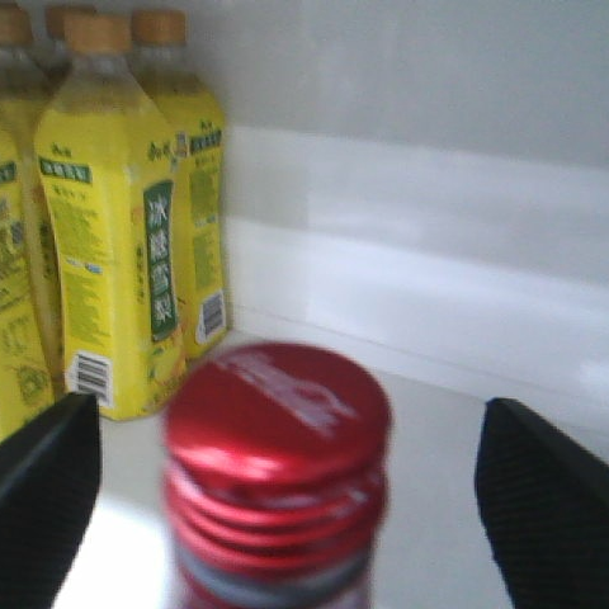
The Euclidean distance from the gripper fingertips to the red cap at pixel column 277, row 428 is 36 mm.
